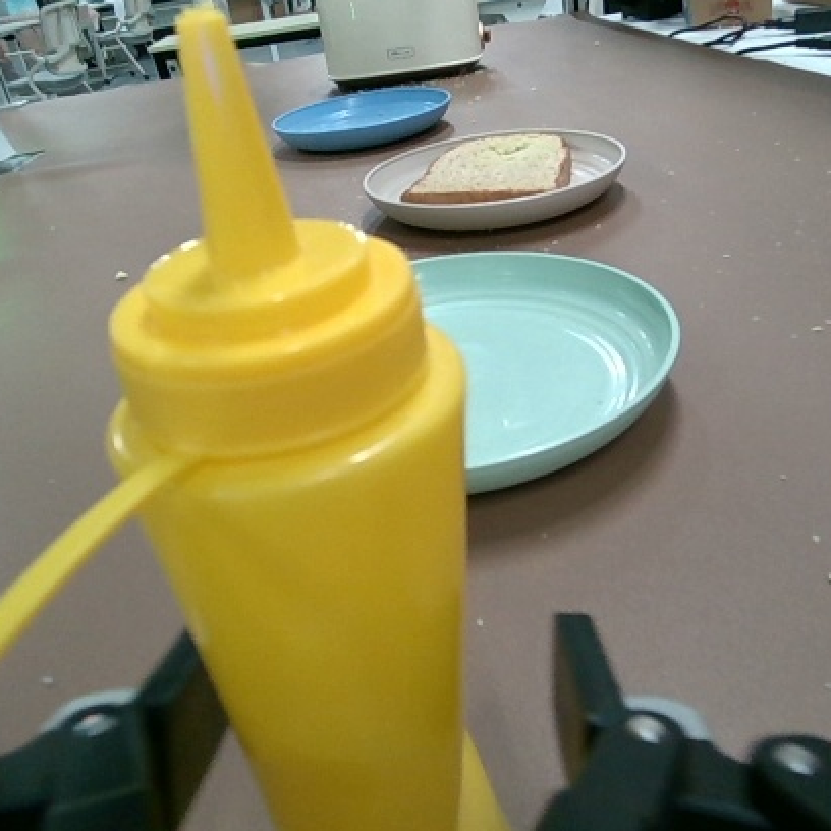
(1) Is a small leftward camera yaw a good way to centre the mint-green plate seen at <571, 345>?
Solution: no
(2) Cutting the print down the middle and keeping only the right piece, would you still have most of the yellow squeeze bottle seen at <280, 361>?
Solution: no
